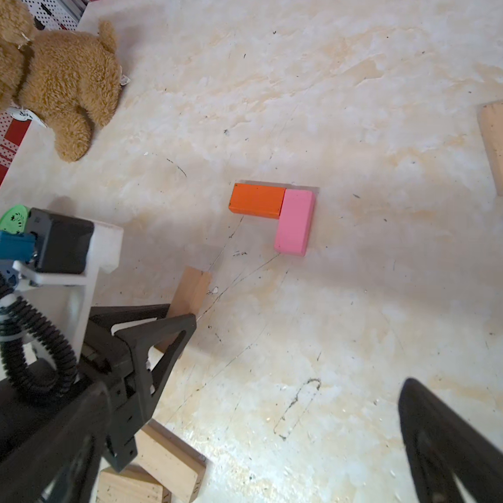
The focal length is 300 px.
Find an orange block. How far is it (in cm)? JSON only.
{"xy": [258, 200], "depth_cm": 31.2}
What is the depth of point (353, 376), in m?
0.246
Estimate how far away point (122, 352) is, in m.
0.183
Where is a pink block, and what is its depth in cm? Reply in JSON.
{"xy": [299, 200], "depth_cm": 29.4}
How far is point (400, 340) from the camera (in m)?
0.240
